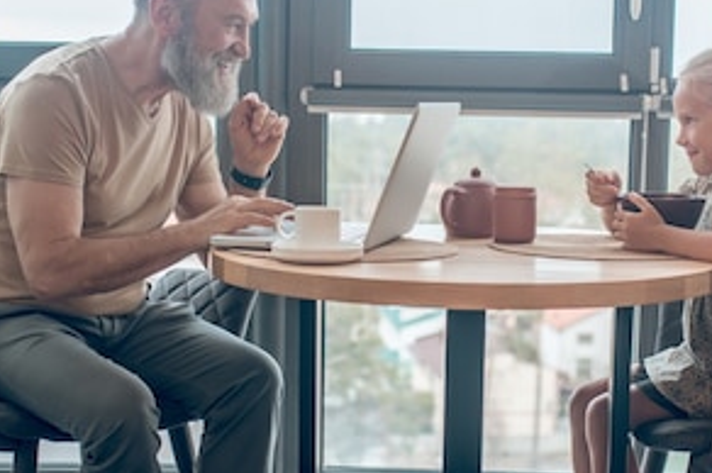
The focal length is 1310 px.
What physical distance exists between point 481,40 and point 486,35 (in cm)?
2

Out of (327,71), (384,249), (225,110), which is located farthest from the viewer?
(327,71)

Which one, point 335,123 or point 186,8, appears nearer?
point 186,8

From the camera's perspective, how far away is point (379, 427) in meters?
3.04

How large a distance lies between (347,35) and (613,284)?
126 cm

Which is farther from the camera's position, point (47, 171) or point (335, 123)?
point (335, 123)

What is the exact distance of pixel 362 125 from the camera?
2949mm

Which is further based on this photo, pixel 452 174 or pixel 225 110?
pixel 452 174

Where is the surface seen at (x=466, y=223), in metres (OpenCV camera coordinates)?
(0.20, -0.02, 2.33)

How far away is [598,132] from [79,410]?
1383 mm

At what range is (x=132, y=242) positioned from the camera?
2251 millimetres

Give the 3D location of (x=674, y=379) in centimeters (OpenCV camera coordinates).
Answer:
(58, 26, 235)

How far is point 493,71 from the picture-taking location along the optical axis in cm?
290

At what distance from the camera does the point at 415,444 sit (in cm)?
304

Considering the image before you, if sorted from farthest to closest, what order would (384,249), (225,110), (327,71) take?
1. (327,71)
2. (225,110)
3. (384,249)

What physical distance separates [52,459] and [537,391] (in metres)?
1.14

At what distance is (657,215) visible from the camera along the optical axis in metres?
2.16

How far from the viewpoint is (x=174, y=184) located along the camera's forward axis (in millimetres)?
2532

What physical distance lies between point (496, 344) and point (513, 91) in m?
0.59

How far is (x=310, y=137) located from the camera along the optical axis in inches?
115

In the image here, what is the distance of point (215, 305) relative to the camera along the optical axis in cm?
258

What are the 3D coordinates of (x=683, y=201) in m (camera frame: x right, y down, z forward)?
(0.56, -0.06, 2.24)

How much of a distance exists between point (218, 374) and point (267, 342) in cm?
64
